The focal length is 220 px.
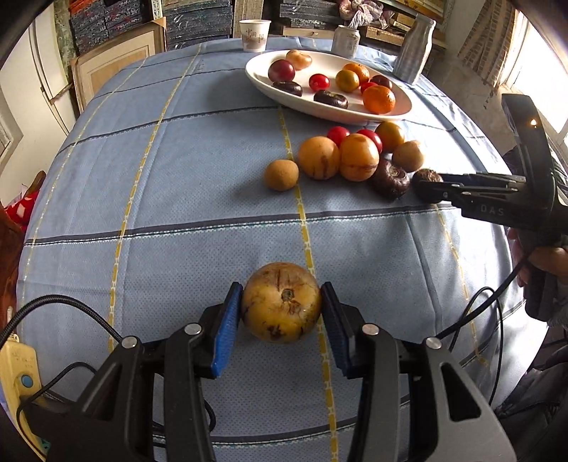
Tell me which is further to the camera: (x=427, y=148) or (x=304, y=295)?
(x=427, y=148)

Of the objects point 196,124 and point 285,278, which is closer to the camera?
point 285,278

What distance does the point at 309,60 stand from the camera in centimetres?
28.4

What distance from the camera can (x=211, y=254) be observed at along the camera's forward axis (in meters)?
0.15

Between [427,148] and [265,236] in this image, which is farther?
[427,148]

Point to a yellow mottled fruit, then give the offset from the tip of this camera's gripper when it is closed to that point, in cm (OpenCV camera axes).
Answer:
[281,302], offset (0.1, -0.2, -3.0)

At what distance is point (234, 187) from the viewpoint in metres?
0.18

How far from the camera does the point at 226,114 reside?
23.4 cm

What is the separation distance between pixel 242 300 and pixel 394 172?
17.7 cm

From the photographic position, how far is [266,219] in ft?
0.56

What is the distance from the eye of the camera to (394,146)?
0.20 metres

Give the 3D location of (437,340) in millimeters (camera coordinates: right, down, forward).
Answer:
(62, 42, 62)

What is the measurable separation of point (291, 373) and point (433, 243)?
0.562 ft

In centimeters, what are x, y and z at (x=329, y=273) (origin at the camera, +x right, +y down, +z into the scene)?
(3.6, 2.9, 15.5)

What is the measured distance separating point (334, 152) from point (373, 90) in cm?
15.1

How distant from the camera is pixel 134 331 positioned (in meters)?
0.12

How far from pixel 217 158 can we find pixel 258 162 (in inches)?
1.61

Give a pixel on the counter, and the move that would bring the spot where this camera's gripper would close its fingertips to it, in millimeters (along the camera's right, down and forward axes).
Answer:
(178,213), offset (-85, -52, 37)

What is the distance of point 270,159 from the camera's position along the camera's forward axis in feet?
0.66
